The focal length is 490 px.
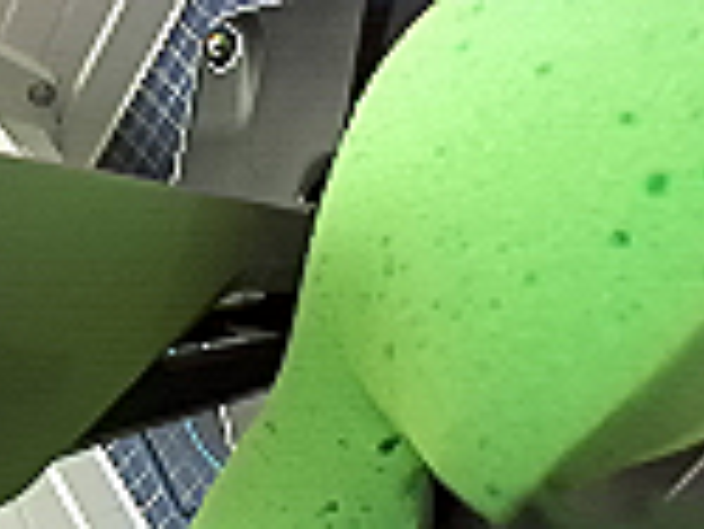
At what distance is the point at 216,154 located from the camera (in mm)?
571

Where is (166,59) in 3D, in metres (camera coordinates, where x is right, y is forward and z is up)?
(-0.401, 1.092, 0.446)

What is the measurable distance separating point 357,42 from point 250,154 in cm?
16.3

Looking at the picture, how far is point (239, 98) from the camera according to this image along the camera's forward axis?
57.0cm

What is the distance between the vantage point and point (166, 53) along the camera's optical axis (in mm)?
1094

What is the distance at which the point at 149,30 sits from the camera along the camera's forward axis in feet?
3.539

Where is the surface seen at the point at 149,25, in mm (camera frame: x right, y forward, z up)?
(-429, 1072, 509)

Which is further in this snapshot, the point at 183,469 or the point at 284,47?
the point at 183,469

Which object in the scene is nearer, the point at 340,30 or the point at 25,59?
the point at 340,30

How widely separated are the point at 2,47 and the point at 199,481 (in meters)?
0.849

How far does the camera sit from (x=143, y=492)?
0.998m

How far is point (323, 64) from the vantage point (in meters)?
0.519

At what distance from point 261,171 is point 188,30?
711mm

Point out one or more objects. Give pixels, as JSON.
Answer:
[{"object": "sponge", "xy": [571, 239]}]

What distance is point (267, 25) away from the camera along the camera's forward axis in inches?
22.50

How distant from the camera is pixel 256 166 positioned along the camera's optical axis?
0.534 meters

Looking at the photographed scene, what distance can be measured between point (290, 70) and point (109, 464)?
0.922 metres
